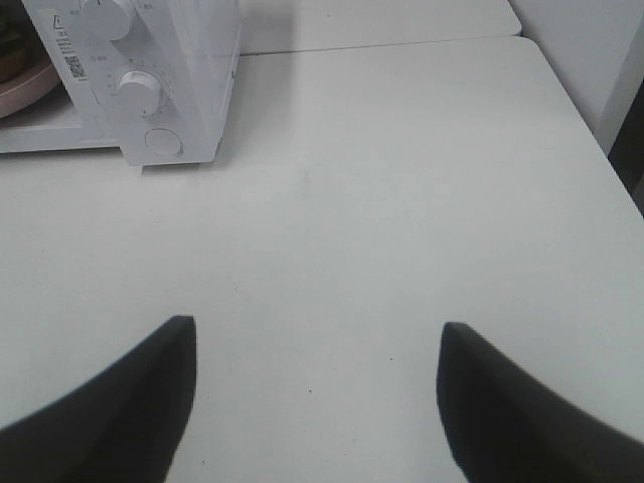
left or right from the gripper to the microwave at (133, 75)	left
the microwave approach depth from the fingertips	0.367m
the white knob at (108, 19) vertical displacement from TCP boresight, wrist camera	up 0.080m
the round button at (162, 141) depth along approach from the jaw tips	0.409m
camera-to-white knob at (108, 19) distance	0.401m
the round button at (162, 141) side-to-side offset from the gripper axis	left 0.153m
